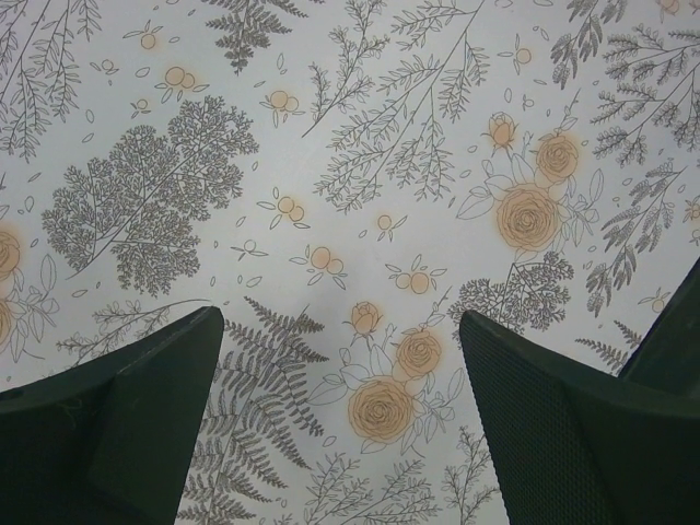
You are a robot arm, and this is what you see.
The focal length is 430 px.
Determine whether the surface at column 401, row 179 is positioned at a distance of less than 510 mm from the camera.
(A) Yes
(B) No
A

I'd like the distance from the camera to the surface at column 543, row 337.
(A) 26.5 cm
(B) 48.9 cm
A

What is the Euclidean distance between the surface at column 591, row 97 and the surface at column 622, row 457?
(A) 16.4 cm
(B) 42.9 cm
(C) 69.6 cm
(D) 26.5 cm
D

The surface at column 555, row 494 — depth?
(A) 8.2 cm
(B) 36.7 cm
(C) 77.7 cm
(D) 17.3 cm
A

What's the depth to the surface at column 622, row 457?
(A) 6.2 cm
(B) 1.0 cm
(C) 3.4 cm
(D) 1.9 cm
A

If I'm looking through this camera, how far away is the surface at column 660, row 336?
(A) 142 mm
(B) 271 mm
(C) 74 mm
B

